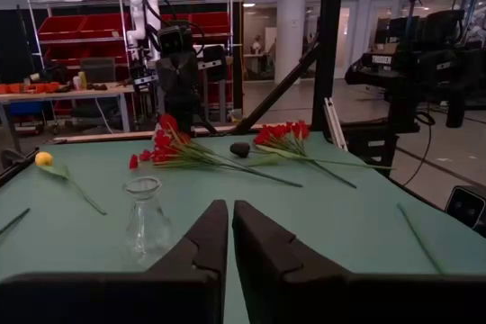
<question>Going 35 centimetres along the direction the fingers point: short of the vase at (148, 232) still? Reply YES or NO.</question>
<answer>NO</answer>
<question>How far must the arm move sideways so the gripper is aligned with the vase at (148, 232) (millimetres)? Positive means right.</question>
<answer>-79</answer>
